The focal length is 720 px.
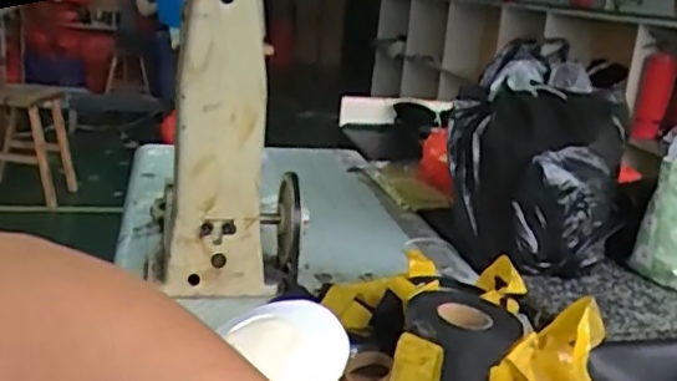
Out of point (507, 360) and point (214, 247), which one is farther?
point (214, 247)

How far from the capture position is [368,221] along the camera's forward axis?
126.3 cm

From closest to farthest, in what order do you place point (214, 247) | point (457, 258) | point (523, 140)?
point (214, 247) → point (523, 140) → point (457, 258)

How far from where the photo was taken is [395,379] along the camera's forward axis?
67.2 centimetres

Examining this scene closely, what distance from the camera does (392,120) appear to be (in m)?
1.80

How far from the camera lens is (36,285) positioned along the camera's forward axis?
209 millimetres

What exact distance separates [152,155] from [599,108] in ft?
2.39

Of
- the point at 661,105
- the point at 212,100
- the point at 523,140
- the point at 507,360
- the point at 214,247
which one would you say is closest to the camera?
the point at 507,360

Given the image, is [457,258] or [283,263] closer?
[283,263]

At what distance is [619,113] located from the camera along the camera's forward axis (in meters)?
1.00

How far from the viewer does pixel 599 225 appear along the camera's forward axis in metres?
0.96

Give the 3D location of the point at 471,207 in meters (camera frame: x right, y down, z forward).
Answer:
(0.188, 0.024, 1.021)

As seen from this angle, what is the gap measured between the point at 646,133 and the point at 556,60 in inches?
62.53

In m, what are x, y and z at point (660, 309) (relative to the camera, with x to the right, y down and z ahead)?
(0.408, 0.151, 0.913)

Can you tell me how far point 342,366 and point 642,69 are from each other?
2187 mm

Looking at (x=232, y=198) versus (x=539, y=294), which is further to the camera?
(x=539, y=294)

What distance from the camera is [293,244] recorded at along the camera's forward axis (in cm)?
90.0

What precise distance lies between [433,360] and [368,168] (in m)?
0.86

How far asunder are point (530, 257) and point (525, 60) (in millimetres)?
317

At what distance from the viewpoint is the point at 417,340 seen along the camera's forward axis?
26.51 inches

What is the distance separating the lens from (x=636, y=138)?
100.05 inches

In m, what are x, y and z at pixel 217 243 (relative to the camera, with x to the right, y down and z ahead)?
(-0.146, 0.064, 0.866)

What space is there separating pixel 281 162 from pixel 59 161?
1.16 m
